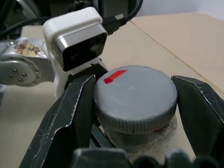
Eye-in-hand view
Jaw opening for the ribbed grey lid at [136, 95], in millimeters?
43 millimeters, roughly.
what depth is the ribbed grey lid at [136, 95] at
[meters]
0.091 meters.
